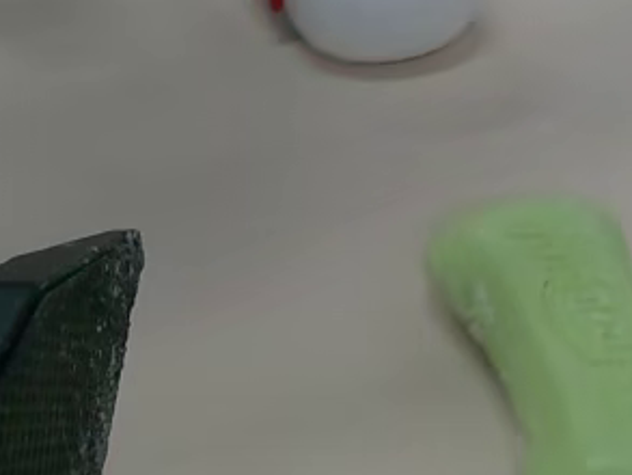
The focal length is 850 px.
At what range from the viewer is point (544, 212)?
6.99 inches

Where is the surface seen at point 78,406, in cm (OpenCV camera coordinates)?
(-2.2, 1.6, 8.2)

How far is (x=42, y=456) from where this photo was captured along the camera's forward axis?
72 millimetres

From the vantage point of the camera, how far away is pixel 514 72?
0.846ft

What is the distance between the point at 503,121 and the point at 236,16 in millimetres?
96

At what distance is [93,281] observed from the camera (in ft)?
0.288

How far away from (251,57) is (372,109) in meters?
0.044

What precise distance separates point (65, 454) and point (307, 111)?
17.8 cm

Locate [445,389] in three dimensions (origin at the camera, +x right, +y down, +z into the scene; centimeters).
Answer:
(2.7, 3.2, 17.7)

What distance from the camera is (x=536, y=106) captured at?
24.6 centimetres

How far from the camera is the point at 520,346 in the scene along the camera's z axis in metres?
0.161

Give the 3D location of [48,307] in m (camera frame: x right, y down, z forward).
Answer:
(-0.023, 0.006, 0.075)

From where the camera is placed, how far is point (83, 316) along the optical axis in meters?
0.084

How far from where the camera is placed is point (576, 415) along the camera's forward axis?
0.487 feet

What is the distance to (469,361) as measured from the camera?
7.20 inches
